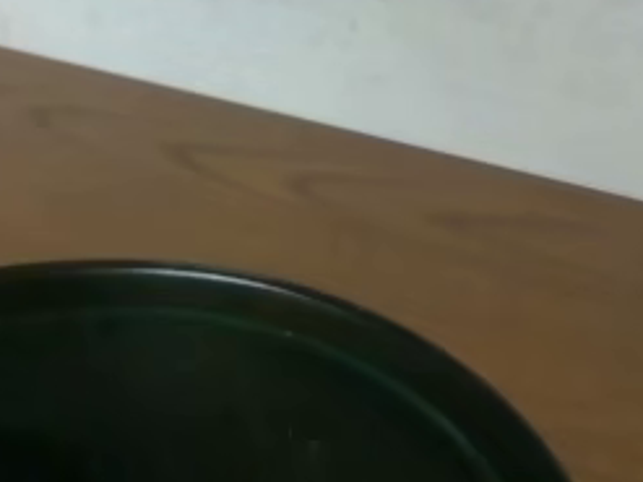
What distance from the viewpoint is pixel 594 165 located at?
1.961 ft

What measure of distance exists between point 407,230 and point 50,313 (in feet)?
0.752

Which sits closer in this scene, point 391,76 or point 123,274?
point 123,274

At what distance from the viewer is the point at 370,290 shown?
48.0cm

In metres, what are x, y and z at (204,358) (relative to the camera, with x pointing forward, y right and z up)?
(0.406, -0.053, -0.055)

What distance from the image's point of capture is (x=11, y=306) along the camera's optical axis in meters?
0.411

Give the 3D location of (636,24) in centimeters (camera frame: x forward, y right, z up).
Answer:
(54.6, 21.1, 14.5)

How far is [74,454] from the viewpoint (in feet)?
1.153

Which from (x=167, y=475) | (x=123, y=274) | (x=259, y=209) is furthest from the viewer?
(x=259, y=209)

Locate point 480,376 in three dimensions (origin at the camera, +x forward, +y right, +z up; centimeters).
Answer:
(41.4, 8.0, -6.7)

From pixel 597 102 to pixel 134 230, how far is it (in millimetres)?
323

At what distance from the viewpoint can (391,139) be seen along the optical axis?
26.00 inches

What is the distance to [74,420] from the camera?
14.50 inches

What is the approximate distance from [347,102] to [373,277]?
0.207 meters

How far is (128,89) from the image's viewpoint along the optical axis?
73.8 cm

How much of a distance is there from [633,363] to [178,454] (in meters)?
0.236

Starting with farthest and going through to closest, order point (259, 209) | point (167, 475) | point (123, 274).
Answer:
1. point (259, 209)
2. point (123, 274)
3. point (167, 475)

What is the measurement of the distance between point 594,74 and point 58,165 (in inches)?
14.58

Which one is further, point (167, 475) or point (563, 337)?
point (563, 337)

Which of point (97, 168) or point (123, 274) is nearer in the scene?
point (123, 274)

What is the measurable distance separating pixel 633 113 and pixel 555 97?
0.184ft

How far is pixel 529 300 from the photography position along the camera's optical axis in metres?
0.480

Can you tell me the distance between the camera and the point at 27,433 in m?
0.361
